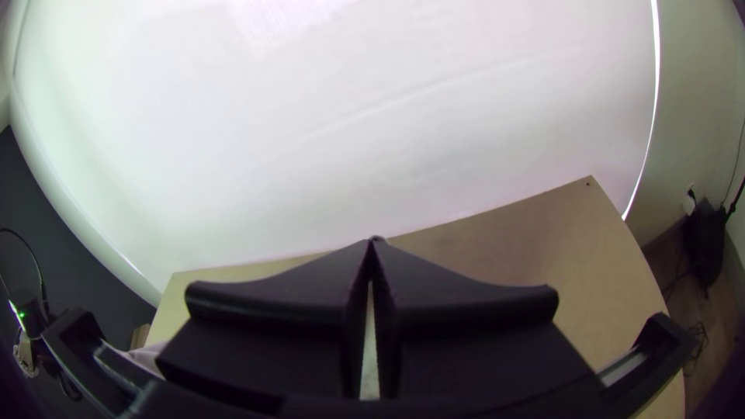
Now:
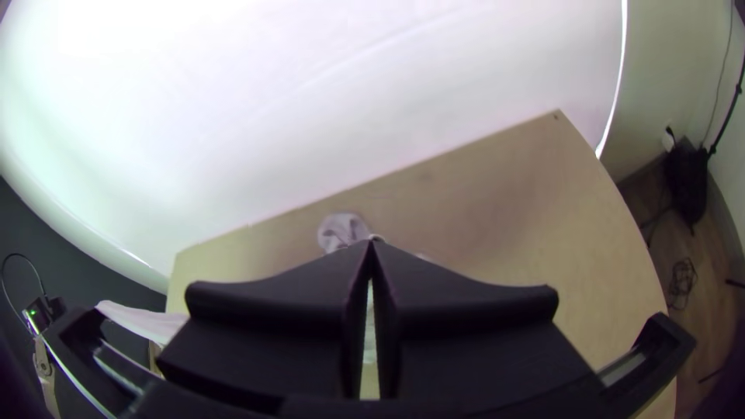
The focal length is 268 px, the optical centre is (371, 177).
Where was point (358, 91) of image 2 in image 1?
[385, 140]
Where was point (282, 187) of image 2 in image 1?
[291, 230]
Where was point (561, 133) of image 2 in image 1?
[591, 198]
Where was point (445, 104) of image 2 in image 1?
[475, 163]
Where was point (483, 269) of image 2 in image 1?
hidden
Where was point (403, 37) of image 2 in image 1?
[438, 86]
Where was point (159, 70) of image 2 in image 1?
[181, 83]
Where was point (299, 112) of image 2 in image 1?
[319, 154]
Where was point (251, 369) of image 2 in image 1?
on the gripper
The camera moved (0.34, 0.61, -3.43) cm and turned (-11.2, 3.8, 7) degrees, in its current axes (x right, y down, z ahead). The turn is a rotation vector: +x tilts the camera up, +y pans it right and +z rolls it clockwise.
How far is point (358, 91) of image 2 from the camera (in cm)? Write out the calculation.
Same point in image 1: (385, 140)
Lens distortion: small
Corrected for the turn = (385, 140) rotated by (11.2, -3.8, -7) degrees = (359, 84)
Disparity in y = 84 − 91 = -7 px, too small to triangulate
Depth by eye ≈ 41.7 cm
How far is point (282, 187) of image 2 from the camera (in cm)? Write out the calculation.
Same point in image 1: (291, 230)
Lens distortion: small
Corrected for the turn = (291, 230) rotated by (11.2, -3.8, -7) degrees = (277, 188)
Disparity in x = 277 − 282 = -5 px, too small to triangulate
Depth by eye ≈ 56.2 cm
